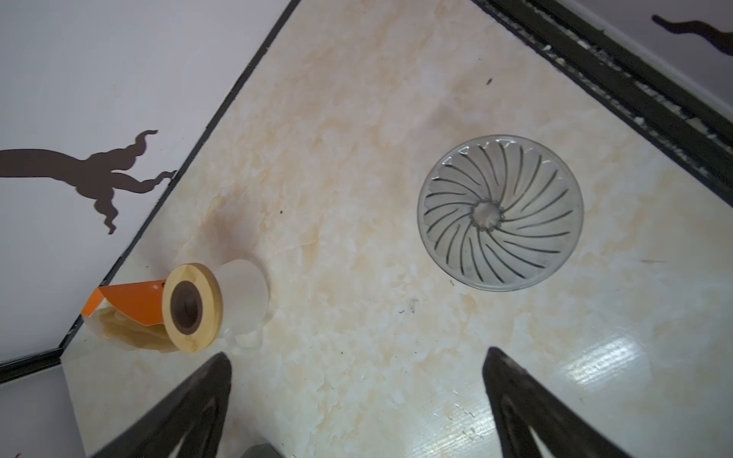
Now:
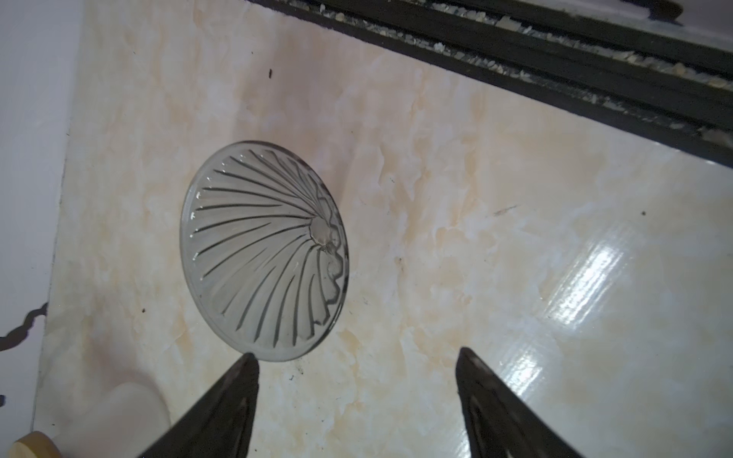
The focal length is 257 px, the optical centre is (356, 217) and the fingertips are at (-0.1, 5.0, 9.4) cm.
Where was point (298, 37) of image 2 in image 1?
[528, 65]
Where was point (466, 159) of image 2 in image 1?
[636, 213]
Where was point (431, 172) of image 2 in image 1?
[601, 210]
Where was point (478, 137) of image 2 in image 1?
[653, 201]
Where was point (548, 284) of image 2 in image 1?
[663, 326]
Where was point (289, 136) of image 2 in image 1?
[486, 134]
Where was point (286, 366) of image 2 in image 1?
[400, 301]
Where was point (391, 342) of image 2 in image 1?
[506, 318]
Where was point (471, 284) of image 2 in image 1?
[596, 302]
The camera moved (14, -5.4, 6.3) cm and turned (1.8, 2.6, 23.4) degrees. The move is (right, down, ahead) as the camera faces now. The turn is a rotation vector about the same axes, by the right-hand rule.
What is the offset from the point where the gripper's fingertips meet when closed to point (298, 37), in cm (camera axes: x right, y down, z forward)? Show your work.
Same point in image 1: (528, 65)
Lens distortion: small
Without the rotation = (528, 65) rotated by (-1.8, -2.6, -23.4) degrees = (440, 28)
Disparity in x = 440 - 298 = 142 px
Pixels from centre = 440 - 356 = 84 px
Depth = (focal length * move right - pixels from centre * move ahead) / disparity = (257 * 14 - 84 * 6.3) / 142 = (3598 - 529.2) / 142 = 3068.8 / 142 = 21.6 cm
Right of the camera ≈ -4.9 cm
Down from the camera ≈ -14.1 cm
Offset = (right, down, depth) - fingertips = (-4.9, -14.1, 21.6) - (-0.1, 5.0, 9.4) = (-4.8, -19.1, 12.2) cm
Between the fingers? no
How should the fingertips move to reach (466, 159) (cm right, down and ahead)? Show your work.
Same point in image 1: (636, 213)
Lens distortion: small
Without the rotation = (636, 213) rotated by (-1.8, -2.6, -23.4) degrees = (589, 118)
Disparity in x = 589 - 466 = 123 px
Pixels from centre = 589 - 356 = 233 px
Depth = (focal length * move right - pixels from centre * move ahead) / disparity = (257 * 14 - 233 * 6.3) / 123 = (3598 - 1467.9) / 123 = 2130.1 / 123 = 17.3 cm
Right of the camera ≈ 7.4 cm
Down from the camera ≈ -3.6 cm
Offset = (right, down, depth) - fingertips = (7.4, -3.6, 17.3) - (-0.1, 5.0, 9.4) = (7.5, -8.6, 7.9) cm
Between the fingers? no
